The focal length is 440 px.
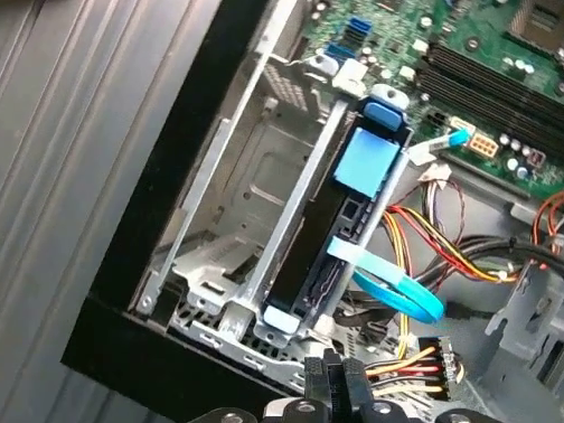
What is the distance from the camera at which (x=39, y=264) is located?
39.6cm

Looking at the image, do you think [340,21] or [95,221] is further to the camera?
[95,221]

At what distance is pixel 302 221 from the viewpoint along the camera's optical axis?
0.21 meters

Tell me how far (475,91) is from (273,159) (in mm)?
163

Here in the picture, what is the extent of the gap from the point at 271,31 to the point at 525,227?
0.26 metres

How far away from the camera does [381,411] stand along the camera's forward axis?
0.11 metres

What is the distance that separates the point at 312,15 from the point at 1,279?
347 mm

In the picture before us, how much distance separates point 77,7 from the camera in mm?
375

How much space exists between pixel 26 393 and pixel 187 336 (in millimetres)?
293

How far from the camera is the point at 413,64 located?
326mm

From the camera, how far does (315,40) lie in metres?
0.34

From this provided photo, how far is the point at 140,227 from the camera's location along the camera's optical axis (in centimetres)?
19.6

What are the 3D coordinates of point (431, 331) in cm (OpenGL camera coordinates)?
(12.2, -9.8, -35.4)

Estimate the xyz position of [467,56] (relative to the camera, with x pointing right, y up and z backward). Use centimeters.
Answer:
(13.7, 11.5, -31.7)

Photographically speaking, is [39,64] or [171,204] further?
[39,64]

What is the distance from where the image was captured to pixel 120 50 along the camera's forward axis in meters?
0.38

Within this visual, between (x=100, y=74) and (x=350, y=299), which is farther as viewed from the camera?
(x=100, y=74)

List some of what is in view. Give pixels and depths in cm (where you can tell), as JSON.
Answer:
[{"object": "disk", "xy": [368, 163], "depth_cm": 19.9}, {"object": "light blue flat cable", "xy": [400, 291]}]
